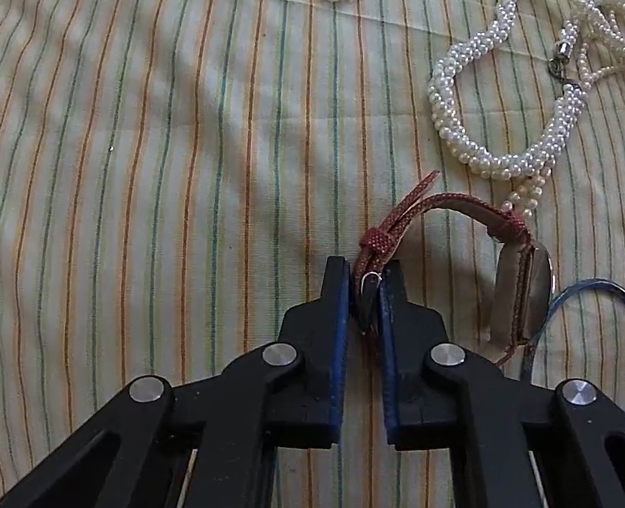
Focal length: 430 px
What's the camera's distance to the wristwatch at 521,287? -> 109 millimetres
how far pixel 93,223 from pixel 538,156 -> 149 millimetres
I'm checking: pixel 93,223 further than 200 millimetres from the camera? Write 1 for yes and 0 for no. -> 0
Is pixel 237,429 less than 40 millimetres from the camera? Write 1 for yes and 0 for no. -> 0
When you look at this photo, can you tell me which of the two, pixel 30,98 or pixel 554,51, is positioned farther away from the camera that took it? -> pixel 554,51
